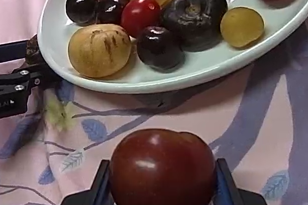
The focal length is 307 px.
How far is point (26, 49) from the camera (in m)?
0.28
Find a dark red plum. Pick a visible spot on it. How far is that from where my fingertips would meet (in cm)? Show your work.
Where the fingertips would meet: at (167, 175), depth ≈ 12.9 cm
Dark red plum: at (163, 179), depth ≈ 9.6 cm
Ahead = object depth - fingertip depth = 9.6 - 12.9 = -3.3 cm
Right of the fingertips ≈ -0.2 cm
Down from the fingertips ≈ -0.8 cm
Total distance = √(ahead² + right² + down²) = √((-3.3)² + (-0.2)² + (-0.8)²) = 3.4 cm
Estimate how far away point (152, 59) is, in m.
0.20
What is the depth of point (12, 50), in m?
0.28
